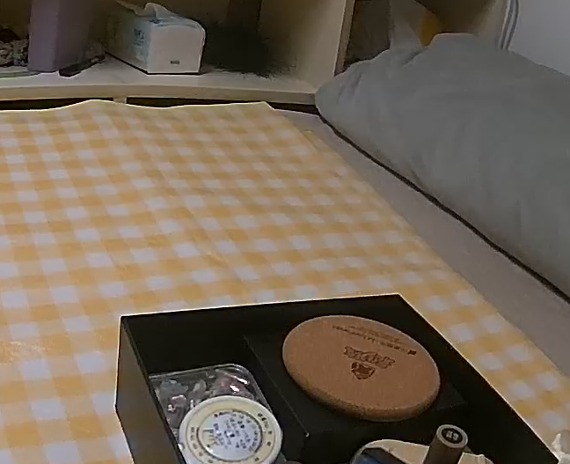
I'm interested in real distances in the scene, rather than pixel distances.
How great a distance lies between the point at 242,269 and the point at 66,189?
0.633 ft

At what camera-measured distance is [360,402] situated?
0.344m

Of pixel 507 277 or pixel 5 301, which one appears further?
pixel 507 277

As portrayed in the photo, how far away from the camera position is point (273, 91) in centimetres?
95.2

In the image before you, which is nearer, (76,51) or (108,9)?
(76,51)

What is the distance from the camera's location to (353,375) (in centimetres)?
36.4

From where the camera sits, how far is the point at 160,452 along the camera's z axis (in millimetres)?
293

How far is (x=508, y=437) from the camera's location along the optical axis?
0.344 metres

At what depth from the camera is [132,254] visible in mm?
536

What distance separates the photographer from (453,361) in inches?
15.36

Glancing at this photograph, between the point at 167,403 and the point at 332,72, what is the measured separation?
0.726 meters

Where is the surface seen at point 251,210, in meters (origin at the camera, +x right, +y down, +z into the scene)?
(-0.033, -0.020, 0.643)

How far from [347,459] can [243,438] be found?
70mm

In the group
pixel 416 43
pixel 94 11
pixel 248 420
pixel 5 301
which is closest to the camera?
pixel 248 420

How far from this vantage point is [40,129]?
27.58 inches

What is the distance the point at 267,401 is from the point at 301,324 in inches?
2.40

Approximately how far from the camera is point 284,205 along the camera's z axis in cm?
67.8

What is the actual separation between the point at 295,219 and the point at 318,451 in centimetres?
34.7

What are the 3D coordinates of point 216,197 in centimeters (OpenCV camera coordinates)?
(-6.7, -3.4, 65.0)

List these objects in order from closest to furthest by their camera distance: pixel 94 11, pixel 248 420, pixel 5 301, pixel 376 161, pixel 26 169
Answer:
pixel 248 420 → pixel 5 301 → pixel 26 169 → pixel 376 161 → pixel 94 11

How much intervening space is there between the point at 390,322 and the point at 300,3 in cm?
73.0

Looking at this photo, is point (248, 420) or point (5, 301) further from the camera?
point (5, 301)

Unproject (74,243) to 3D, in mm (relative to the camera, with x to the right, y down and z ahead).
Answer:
(-175, 9, 528)
